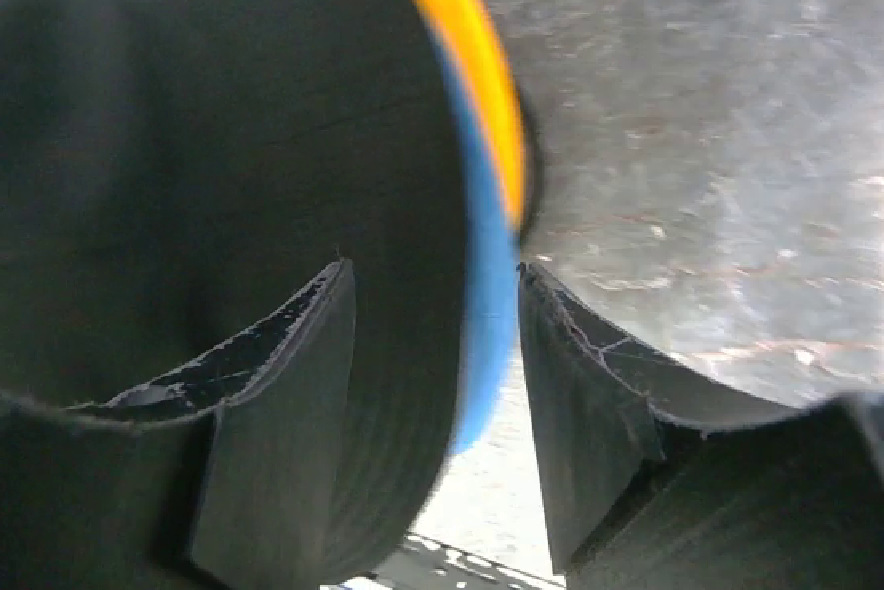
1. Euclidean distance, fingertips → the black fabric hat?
The distance from the fingertips to the black fabric hat is 0.111 metres.
